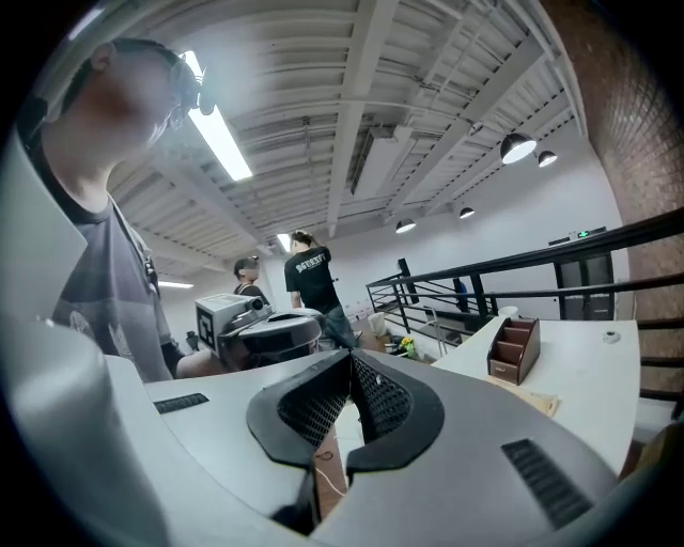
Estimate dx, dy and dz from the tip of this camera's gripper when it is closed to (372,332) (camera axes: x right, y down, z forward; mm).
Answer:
(501, 1254, 3103)

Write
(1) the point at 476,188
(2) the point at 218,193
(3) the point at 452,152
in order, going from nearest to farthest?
(2) the point at 218,193
(3) the point at 452,152
(1) the point at 476,188

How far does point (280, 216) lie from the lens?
3.27 metres

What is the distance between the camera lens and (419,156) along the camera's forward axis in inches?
98.99

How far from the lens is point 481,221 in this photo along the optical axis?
4.59 metres

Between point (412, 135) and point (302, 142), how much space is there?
1.44 m

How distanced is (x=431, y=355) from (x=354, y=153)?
9.485 feet

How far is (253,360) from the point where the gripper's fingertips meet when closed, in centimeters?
16.5

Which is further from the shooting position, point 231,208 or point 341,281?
point 341,281

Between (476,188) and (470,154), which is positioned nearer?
(470,154)

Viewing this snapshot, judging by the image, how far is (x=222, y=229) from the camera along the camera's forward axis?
278.5 centimetres

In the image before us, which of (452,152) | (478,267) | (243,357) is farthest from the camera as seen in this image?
(452,152)

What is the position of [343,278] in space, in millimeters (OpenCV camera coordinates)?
(-145, 233, 4573)

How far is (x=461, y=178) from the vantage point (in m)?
3.54

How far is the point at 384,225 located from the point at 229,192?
13.501ft

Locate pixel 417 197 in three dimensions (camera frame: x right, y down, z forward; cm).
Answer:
(204.2, -217.8, 435.1)

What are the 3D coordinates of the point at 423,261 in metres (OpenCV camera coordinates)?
(2.410, -0.287, 4.901)

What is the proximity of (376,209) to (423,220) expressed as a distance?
1783 millimetres

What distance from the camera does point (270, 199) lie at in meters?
2.59

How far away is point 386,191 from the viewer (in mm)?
3625

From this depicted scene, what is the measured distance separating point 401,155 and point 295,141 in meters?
1.50

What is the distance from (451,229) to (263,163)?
5.88 meters

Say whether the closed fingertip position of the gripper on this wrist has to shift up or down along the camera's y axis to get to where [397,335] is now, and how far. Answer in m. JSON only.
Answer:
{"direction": "down", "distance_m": 1.012}

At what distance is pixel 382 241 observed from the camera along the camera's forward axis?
15.788 ft

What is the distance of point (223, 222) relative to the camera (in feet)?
6.82

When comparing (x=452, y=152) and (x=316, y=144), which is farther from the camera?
(x=452, y=152)

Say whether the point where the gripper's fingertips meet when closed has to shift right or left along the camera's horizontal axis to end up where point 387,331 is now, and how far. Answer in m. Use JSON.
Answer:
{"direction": "right", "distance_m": 0.725}
